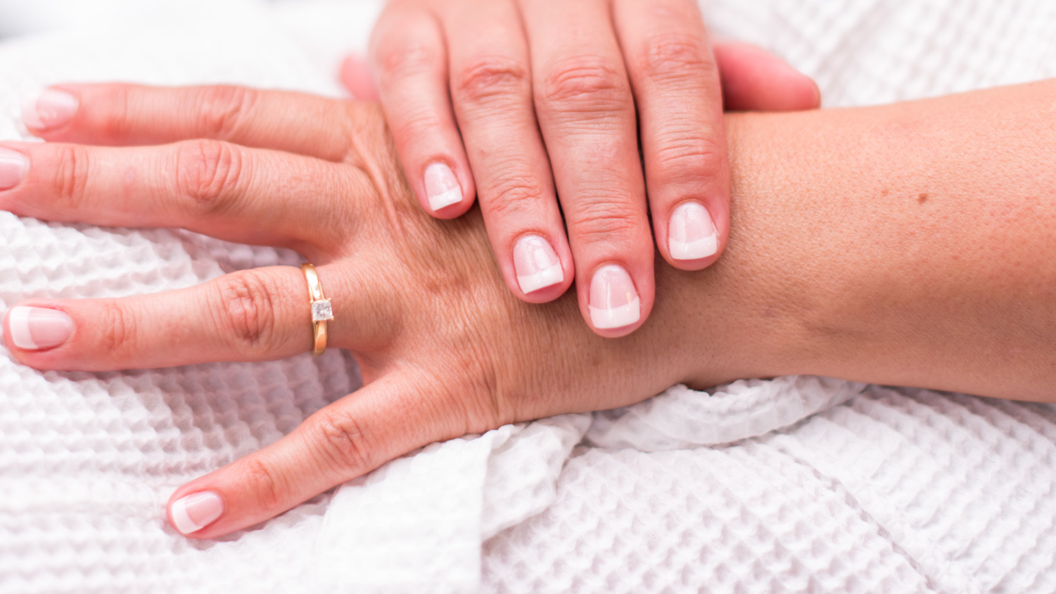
Quick question, how long is the gold ring, in mm? A rough figure will do. Just the number.
Answer: 19
